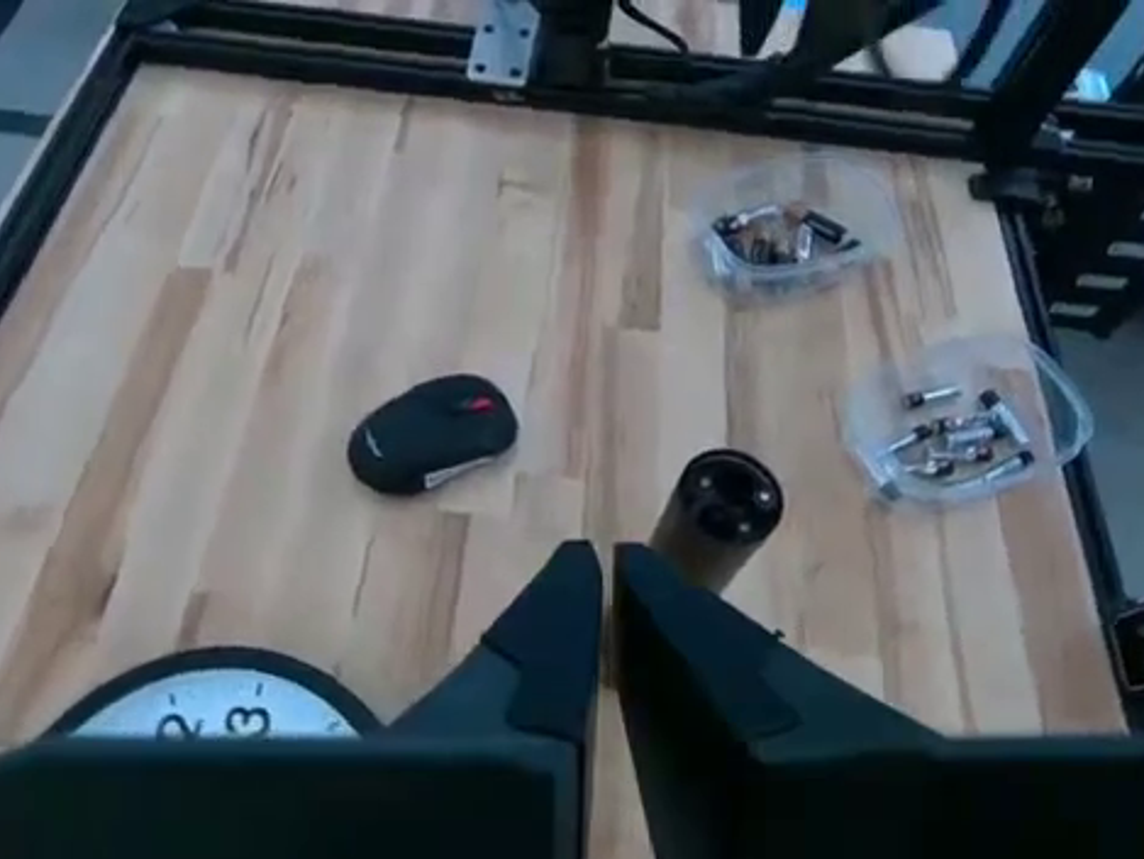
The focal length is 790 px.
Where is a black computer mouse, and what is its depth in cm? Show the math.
Pixel: (442, 428)
Edge pixels: (354, 473), (504, 397)
Apparent size = √((504 - 354)² + (473 - 397)²) = 168 px
Actual size ≈ 10.7 cm
Distance from the camera = focal length × actual size / apparent size = 790 × 10.7 / 168 = 50.3 cm
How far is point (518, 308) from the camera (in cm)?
59.0
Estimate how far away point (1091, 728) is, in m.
0.461
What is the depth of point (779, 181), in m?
0.683
